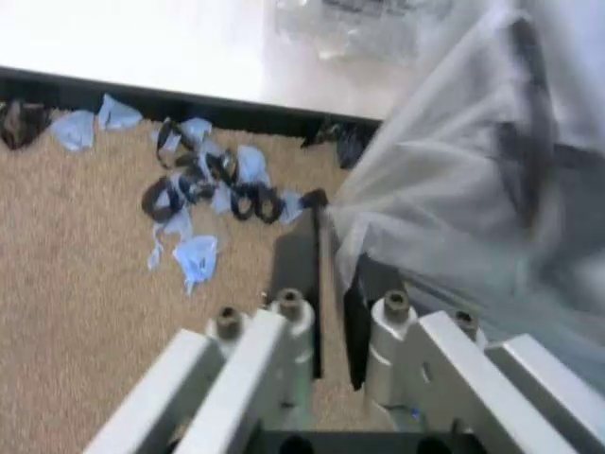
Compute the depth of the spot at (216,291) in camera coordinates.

That's 18 in.

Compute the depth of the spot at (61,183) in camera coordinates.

That's 17 in.

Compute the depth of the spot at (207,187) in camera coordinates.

That's 19 in.

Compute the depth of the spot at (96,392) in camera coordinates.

That's 14 in.

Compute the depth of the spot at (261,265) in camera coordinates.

That's 19 in.

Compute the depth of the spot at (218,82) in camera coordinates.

That's 19 in.

